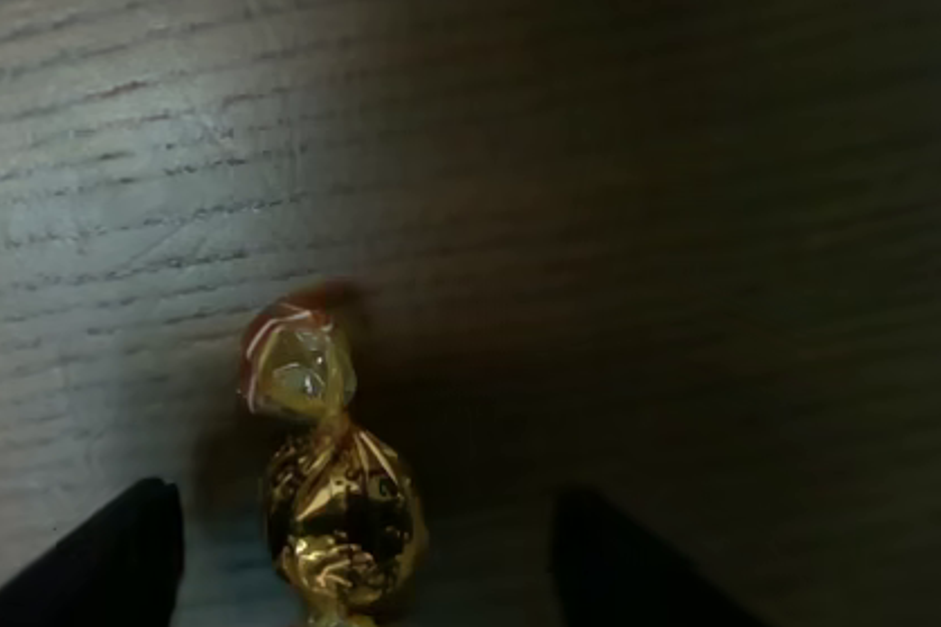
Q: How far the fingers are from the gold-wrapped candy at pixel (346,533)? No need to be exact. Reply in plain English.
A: 10 millimetres from the fingertips.
